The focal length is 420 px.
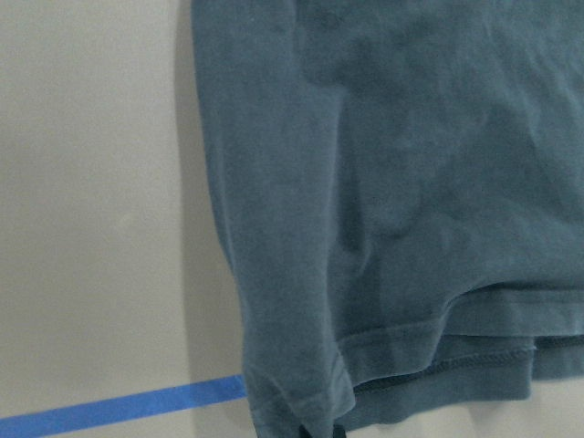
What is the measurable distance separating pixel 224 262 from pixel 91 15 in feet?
0.404

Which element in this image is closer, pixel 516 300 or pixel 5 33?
pixel 5 33

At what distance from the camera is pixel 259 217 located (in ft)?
0.568

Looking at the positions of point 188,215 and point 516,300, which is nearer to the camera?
point 188,215

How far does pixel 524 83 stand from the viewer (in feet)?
0.736

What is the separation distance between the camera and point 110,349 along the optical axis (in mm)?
176

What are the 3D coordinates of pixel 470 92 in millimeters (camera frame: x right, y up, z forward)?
(91, 66, 217)

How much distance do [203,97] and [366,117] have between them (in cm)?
7.7

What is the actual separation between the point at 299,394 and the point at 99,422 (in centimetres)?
8.5

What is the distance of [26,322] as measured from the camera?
6.73 inches

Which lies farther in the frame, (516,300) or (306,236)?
(516,300)

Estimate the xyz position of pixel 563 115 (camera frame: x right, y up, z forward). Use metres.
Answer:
(0.145, 0.057, 0.227)

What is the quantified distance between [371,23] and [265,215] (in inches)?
4.47

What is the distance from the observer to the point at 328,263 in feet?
0.629

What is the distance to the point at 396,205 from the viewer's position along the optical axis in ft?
0.663

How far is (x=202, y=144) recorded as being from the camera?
19.2 centimetres

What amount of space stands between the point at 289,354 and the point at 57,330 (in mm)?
96

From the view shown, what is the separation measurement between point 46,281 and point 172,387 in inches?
2.68

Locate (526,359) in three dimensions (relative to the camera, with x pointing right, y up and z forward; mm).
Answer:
(115, -68, 207)

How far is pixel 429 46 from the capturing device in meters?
0.216

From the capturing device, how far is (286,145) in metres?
0.185
